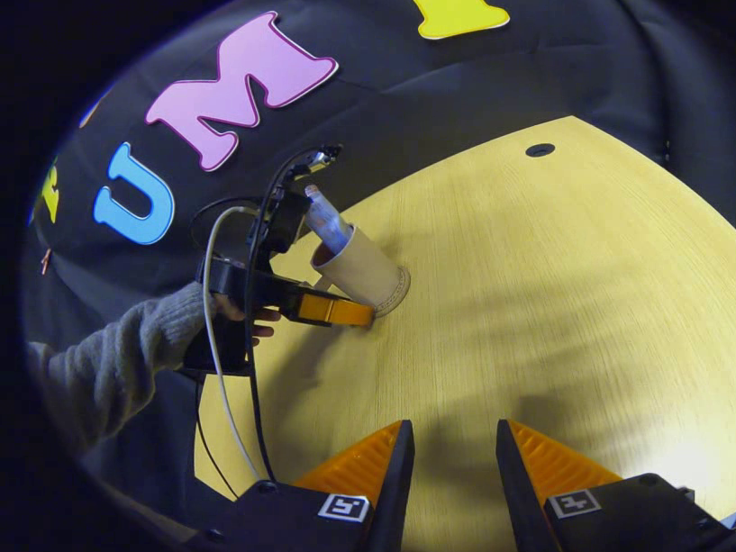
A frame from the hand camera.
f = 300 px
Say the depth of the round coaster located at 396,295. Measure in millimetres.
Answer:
Around 369 millimetres.
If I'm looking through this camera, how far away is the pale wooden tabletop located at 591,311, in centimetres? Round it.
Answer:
Close to 19 centimetres.
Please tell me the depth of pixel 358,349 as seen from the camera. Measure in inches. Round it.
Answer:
Its depth is about 14 inches.
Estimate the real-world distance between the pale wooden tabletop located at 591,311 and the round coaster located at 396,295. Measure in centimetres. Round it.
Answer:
~23 centimetres
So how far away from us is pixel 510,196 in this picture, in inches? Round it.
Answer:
14 inches from the camera.
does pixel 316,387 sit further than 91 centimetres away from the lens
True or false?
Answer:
False
